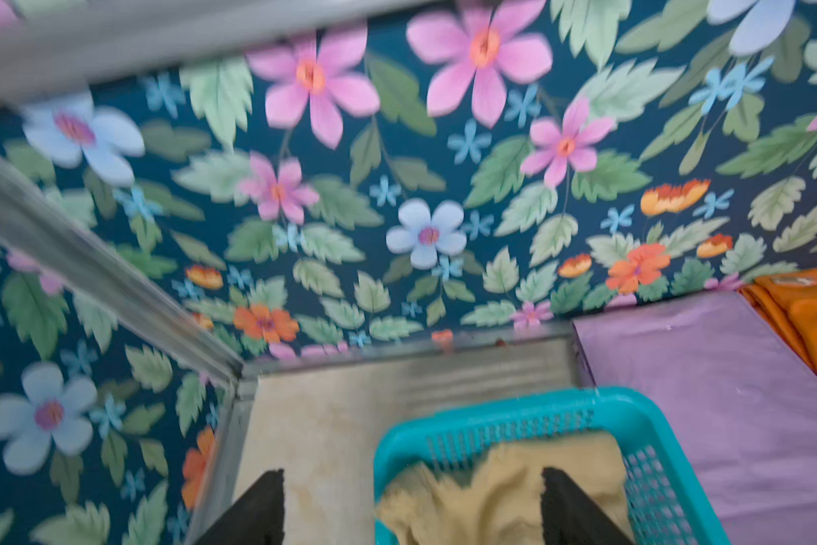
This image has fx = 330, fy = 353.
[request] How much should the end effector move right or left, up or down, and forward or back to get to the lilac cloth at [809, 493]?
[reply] To get to the lilac cloth at [809, 493]: 36.3 cm to the right, 20.8 cm down and 13.8 cm forward.
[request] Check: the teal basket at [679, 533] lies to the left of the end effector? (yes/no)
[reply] no
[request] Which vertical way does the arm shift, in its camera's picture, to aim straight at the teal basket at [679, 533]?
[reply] Shift down.
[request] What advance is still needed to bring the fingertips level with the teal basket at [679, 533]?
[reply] Around 10.0 cm to go.
